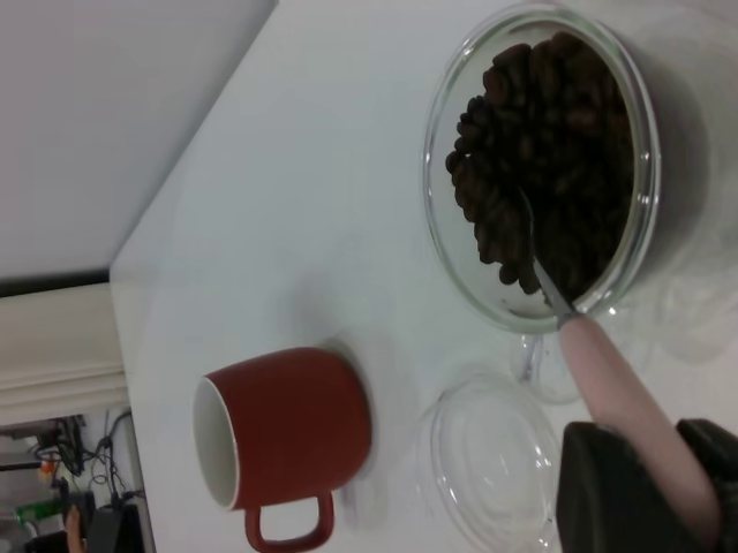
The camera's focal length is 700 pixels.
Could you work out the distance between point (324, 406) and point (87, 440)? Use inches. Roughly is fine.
57 inches
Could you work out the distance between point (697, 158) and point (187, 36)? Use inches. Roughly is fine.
15 inches
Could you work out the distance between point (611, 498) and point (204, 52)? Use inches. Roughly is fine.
19 inches
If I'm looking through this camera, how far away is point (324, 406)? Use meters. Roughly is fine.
0.40 meters
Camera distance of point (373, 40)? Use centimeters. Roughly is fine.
38 centimeters
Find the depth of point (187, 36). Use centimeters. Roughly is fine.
50 centimeters
